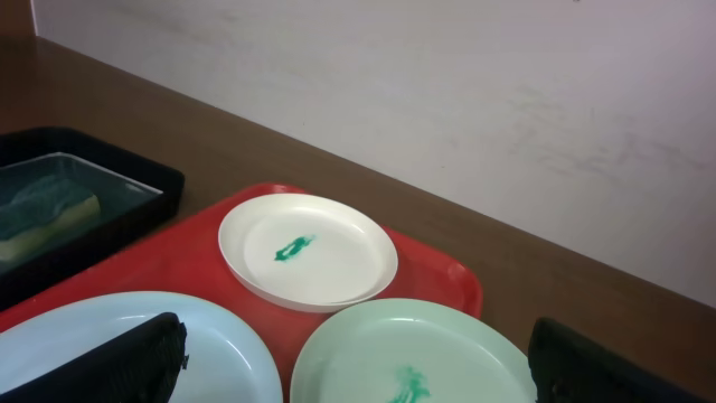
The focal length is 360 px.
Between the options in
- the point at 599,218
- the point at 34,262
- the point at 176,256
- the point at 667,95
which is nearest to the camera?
the point at 34,262

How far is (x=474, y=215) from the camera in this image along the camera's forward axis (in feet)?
1.975

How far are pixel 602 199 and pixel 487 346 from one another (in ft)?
1.190

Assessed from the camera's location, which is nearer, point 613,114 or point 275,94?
point 613,114

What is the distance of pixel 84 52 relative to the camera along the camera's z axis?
819 millimetres

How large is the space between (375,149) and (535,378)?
568mm

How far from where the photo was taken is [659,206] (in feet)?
1.683

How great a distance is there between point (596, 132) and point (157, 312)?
576 mm

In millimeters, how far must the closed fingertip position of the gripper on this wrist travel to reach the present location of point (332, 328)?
216

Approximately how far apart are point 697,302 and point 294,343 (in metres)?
0.611

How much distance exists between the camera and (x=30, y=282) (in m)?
0.248

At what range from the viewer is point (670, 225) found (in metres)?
0.517

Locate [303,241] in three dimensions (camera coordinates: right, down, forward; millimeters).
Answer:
(-58, 46, 411)

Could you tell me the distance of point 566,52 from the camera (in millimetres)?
489

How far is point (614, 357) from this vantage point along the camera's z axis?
0.069m

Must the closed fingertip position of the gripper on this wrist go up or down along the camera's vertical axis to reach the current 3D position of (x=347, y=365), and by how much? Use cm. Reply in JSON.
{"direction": "down", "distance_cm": 9.4}

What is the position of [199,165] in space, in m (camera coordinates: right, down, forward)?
(-0.220, -0.050, 0.514)

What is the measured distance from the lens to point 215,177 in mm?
494

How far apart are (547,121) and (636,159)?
12.9 cm

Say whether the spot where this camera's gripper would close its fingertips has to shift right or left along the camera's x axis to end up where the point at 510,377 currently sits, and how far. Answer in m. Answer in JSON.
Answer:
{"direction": "right", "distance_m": 0.128}

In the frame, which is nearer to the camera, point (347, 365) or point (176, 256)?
point (347, 365)

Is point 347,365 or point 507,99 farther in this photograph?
point 507,99

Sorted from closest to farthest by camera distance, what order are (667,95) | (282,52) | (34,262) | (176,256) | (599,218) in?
(34,262)
(176,256)
(667,95)
(599,218)
(282,52)

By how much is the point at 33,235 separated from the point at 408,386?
33.6 cm

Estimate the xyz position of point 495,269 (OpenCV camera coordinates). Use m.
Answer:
(0.183, 0.090, 0.473)

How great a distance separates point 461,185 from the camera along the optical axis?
610mm

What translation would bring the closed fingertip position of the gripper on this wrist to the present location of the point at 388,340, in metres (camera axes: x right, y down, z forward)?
(0.029, 0.086, 0.216)
